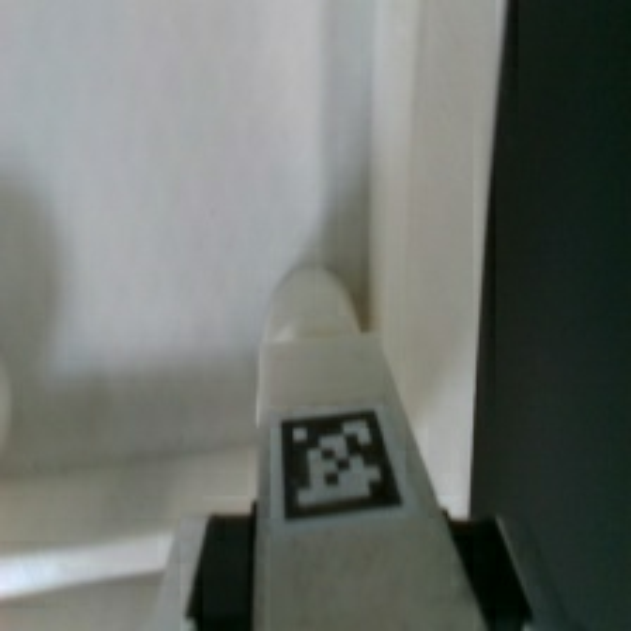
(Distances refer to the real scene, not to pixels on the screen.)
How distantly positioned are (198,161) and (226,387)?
0.042 meters

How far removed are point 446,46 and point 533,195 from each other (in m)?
0.056

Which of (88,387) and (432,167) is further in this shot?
(88,387)

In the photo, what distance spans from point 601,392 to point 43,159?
0.621ft

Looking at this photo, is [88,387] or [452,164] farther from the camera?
[88,387]

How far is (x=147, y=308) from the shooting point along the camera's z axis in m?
0.139

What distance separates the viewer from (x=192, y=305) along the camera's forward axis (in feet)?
0.461

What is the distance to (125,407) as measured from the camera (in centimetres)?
14.5

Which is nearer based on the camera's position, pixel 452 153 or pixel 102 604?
pixel 452 153

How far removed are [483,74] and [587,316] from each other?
77 millimetres

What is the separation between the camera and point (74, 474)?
148mm

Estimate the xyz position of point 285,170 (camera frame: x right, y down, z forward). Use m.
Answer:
(-0.010, -0.024, 0.135)

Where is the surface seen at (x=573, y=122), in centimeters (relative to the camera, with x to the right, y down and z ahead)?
(8.0, -3.4, 14.2)

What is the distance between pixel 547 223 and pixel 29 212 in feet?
0.531

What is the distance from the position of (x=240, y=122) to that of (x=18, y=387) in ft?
0.281

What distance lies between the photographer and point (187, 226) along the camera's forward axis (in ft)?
0.446

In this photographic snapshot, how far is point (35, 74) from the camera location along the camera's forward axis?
0.410 feet

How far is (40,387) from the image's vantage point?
0.466 ft

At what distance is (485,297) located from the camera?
15.1cm

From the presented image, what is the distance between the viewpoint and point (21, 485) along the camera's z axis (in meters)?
0.147

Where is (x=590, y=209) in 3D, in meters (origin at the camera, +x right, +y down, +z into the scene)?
(0.089, -0.019, 0.148)
